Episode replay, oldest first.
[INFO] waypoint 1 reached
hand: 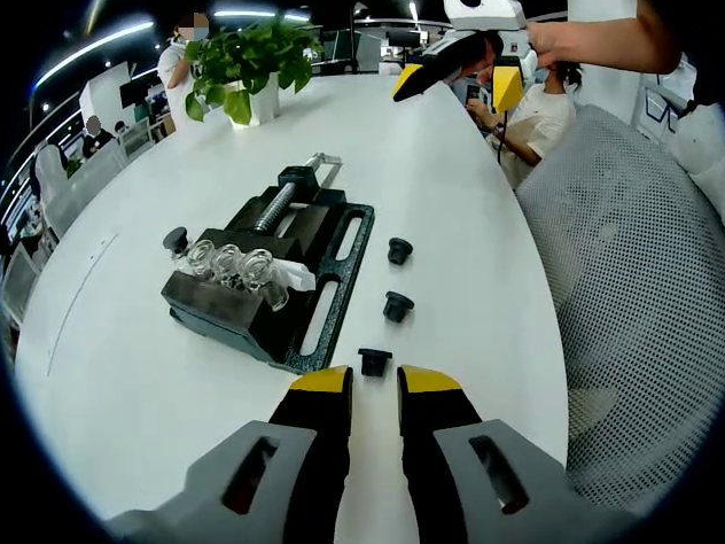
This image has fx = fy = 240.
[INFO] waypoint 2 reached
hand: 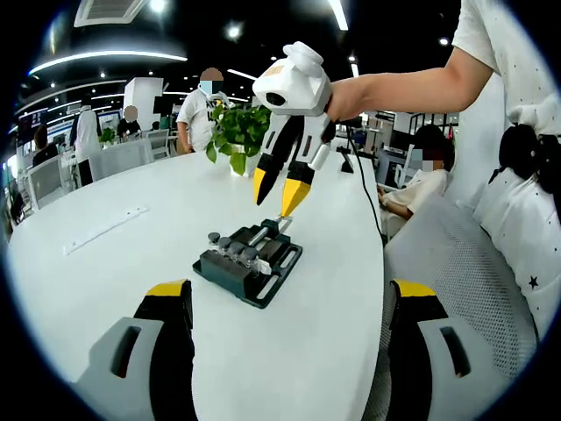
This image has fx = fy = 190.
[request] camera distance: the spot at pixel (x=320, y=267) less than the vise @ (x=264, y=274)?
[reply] no
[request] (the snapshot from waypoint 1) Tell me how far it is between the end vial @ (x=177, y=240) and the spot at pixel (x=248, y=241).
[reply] The distance separating the end vial @ (x=177, y=240) and the spot at pixel (x=248, y=241) is roughly 5 centimeters.
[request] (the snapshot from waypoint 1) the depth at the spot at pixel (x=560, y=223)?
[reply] The photo places the spot at pixel (x=560, y=223) at a depth of 19 centimeters.
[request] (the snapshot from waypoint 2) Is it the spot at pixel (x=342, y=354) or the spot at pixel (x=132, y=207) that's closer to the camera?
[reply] Weighing the spot at pixel (x=342, y=354) against the spot at pixel (x=132, y=207) for camera distance, the nearer is the spot at pixel (x=342, y=354).
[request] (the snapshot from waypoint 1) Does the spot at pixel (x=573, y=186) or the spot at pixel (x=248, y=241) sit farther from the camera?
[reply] Between the spot at pixel (x=573, y=186) and the spot at pixel (x=248, y=241), the greater distance from the camera belongs to the spot at pixel (x=573, y=186).
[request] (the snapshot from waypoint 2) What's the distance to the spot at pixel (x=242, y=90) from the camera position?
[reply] In camera coordinates, the spot at pixel (x=242, y=90) has a depth of 522 centimeters.
